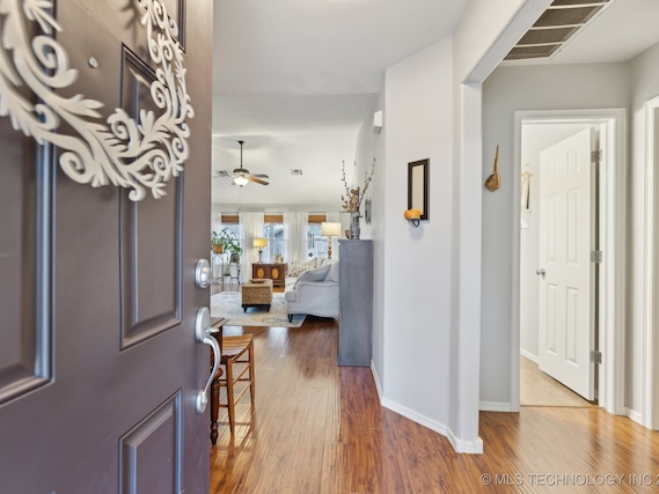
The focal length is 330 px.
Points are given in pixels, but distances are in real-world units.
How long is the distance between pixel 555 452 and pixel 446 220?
1.47 meters

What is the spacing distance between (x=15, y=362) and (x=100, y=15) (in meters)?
0.52

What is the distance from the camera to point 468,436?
192 cm

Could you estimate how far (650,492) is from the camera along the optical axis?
1.67 metres

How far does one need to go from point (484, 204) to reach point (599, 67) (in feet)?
4.10

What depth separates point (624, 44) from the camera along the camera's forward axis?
7.21ft

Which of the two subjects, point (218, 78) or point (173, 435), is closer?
point (173, 435)

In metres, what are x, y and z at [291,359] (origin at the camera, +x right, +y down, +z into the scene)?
(-0.39, 1.14, 3.35)

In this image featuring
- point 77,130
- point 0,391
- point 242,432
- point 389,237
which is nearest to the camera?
point 0,391

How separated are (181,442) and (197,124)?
2.49 ft

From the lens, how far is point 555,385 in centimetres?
283

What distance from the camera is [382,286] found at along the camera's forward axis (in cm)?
254

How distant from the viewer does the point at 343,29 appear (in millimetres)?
2047

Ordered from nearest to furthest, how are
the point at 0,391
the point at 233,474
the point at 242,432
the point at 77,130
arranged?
the point at 0,391 < the point at 77,130 < the point at 233,474 < the point at 242,432

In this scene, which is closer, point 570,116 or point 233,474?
point 233,474

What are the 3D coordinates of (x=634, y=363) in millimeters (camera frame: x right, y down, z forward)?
(2039, 785, 2293)

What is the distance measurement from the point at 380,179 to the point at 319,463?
2.08 metres

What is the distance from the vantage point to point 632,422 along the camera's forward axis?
2.26m

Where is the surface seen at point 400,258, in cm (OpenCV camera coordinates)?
(50, 8, 238)

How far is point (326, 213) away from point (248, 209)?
218 cm

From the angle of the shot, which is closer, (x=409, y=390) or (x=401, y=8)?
(x=401, y=8)

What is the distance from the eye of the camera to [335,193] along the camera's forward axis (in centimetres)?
858
